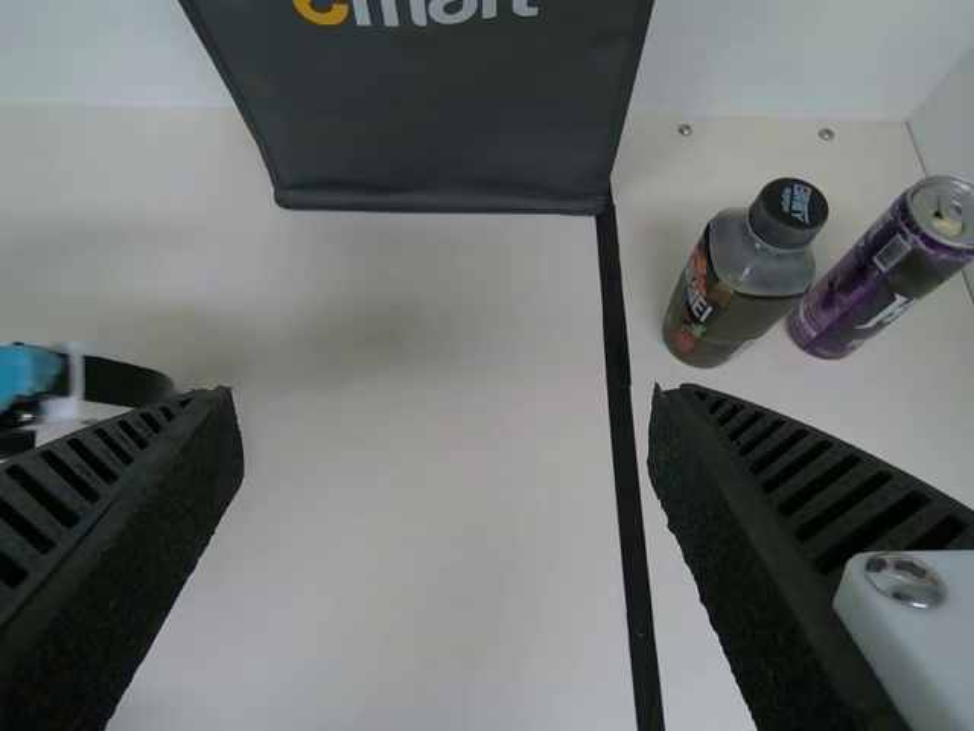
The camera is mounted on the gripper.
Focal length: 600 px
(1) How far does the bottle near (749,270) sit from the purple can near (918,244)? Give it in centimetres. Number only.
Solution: 10.2
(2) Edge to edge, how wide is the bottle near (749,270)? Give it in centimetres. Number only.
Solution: 7.2
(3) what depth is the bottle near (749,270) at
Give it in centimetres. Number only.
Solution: 37.1
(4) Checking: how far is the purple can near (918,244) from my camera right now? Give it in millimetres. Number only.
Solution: 361
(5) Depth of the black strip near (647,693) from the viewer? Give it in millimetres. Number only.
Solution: 383
